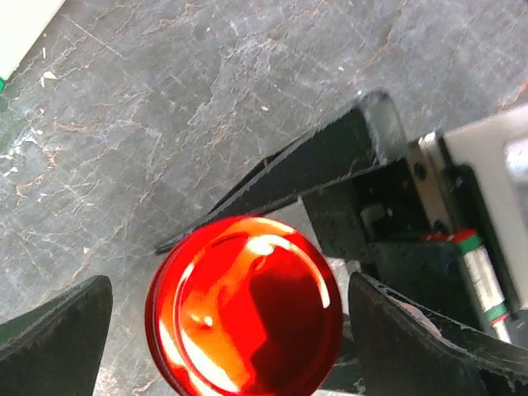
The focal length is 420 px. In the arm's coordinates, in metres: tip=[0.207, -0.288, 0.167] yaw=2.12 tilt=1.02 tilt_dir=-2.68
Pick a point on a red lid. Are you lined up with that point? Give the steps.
Red lid: at (245, 318)
Spot straight below the gripper: (227, 285)
Error right in the picture ≈ 0.003 m
Error up in the picture ≈ -0.011 m
Picture right, in the arm's axes = (cos(yaw), sin(yaw)) = (cos(2.12), sin(2.12)) = (-0.522, 0.853)
Picture up, in the arm's axes = (-sin(yaw), cos(yaw)) = (-0.853, -0.522)
Move = error right · picture right + error up · picture up = 0.003 · (-0.522, 0.853) + (-0.011) · (-0.853, -0.522) = (0.008, 0.008) m
Target = tip + move = (0.207, -0.288) + (0.008, 0.008) = (0.215, -0.280) m
Length of the move = √(0.008² + 0.008²) = 0.011 m
Lined up (within 0.02 m)? 0.011 < 0.02, so yes
